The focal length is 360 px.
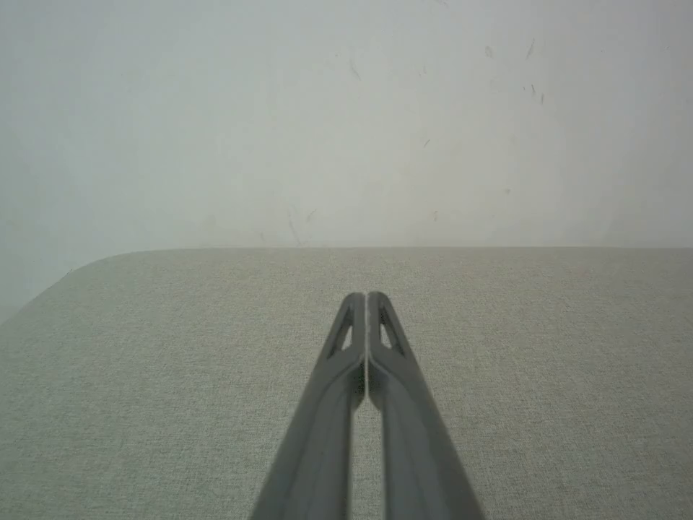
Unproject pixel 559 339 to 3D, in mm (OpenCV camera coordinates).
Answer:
(190, 72, 302)

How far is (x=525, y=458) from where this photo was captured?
21.9 centimetres

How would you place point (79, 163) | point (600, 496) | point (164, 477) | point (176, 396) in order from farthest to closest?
point (79, 163) > point (176, 396) > point (164, 477) > point (600, 496)

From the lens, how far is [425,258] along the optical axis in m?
0.46

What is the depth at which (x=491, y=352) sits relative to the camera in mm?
294

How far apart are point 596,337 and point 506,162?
0.37 metres

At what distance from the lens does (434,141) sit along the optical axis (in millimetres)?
568

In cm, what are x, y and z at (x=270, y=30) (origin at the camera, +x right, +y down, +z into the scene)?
(-10.7, -32.2, 49.6)

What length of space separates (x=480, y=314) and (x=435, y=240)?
0.34 m

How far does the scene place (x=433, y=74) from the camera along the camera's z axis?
518 mm

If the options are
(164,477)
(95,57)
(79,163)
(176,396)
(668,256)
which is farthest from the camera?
(79,163)

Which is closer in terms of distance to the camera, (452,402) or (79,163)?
(452,402)

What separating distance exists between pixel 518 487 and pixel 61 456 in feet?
0.97

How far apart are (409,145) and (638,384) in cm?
44.5

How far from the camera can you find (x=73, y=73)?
53.1 centimetres

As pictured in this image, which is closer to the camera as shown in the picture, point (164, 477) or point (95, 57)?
point (164, 477)

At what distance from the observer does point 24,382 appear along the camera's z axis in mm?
315

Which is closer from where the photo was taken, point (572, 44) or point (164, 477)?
point (164, 477)

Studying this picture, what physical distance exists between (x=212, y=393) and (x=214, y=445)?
0.04 meters

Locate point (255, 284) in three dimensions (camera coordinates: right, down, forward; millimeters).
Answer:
(-104, 27, 419)

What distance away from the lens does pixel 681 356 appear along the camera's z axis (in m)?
0.28

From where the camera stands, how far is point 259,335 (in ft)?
1.09

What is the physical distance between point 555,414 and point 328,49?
0.52 metres
